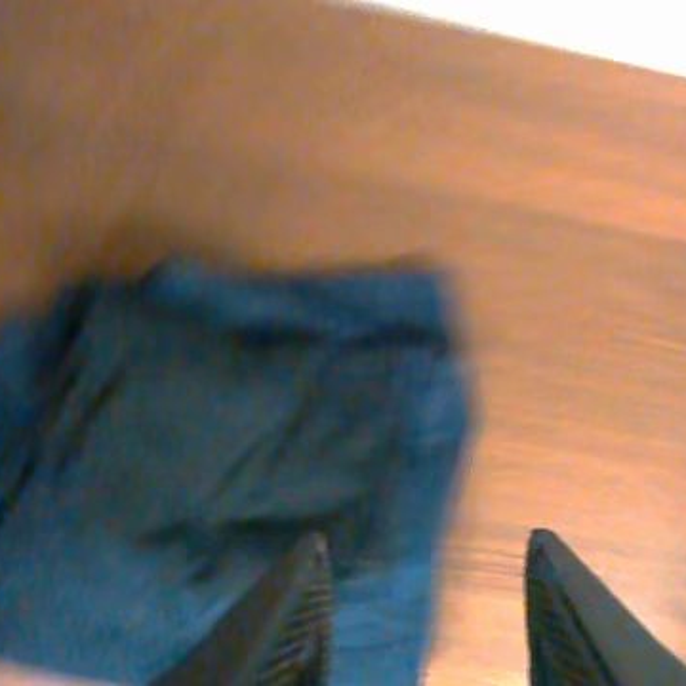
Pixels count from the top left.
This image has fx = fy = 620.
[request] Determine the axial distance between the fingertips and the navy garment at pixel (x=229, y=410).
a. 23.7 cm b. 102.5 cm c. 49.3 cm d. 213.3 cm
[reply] a.
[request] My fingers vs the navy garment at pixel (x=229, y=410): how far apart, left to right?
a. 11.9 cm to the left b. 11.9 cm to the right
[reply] a.
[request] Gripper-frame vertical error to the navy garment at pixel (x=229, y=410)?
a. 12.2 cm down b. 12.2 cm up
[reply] a.
